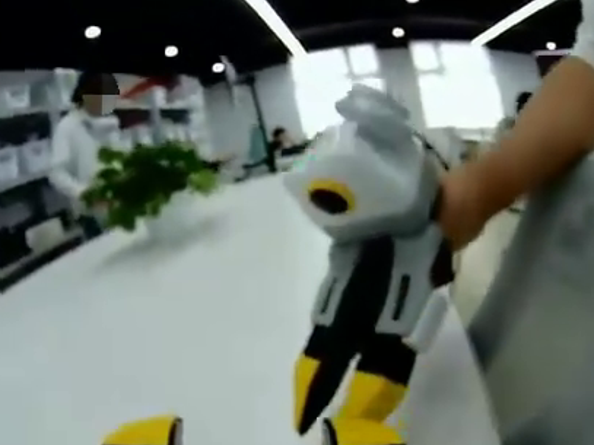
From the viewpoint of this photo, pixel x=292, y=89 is 4.68 m away.
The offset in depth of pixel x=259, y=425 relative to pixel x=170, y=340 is -0.13 m.
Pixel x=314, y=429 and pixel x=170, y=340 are 0.21 m apart.
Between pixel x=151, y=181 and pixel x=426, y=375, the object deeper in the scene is pixel x=151, y=181.
